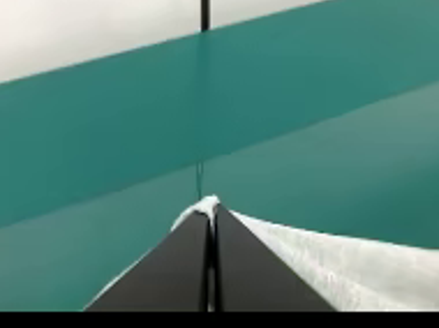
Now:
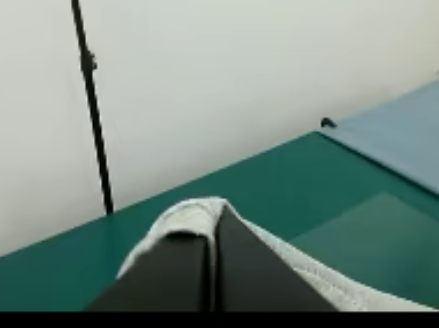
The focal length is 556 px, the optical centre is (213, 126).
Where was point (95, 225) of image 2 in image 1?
[186, 42]
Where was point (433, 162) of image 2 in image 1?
out of view
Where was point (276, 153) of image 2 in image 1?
out of view
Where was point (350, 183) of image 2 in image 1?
out of view
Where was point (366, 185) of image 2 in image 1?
out of view
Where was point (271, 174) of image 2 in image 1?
[391, 12]
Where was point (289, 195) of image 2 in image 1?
[410, 40]
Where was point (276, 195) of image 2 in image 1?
[394, 37]
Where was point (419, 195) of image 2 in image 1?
out of view
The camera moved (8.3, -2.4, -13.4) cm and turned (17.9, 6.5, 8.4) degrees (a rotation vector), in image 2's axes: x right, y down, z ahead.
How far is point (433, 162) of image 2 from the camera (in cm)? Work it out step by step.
Same point in image 1: out of view, so can't triangulate
Depth ≈ 137.8 cm
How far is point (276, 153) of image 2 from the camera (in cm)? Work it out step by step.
Same point in image 1: out of view, so can't triangulate
Depth ≈ 144.3 cm
